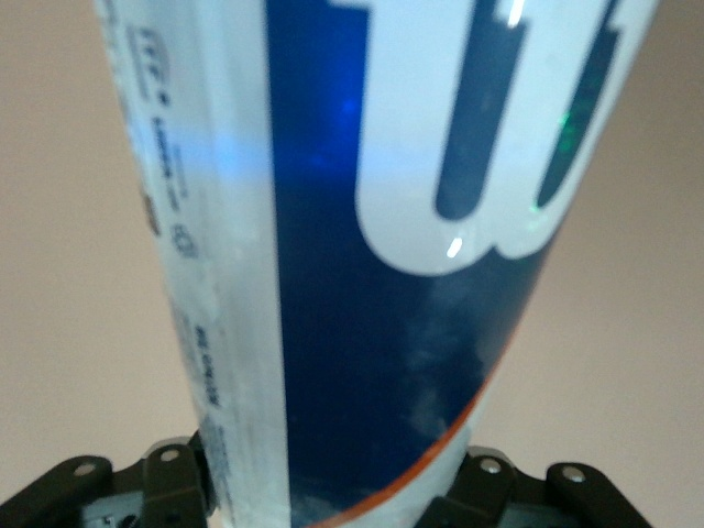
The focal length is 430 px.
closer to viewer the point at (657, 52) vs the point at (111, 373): the point at (657, 52)
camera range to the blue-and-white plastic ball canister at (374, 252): 58 mm
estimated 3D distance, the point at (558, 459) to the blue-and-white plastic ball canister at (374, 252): 290 mm
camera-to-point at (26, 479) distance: 314 mm
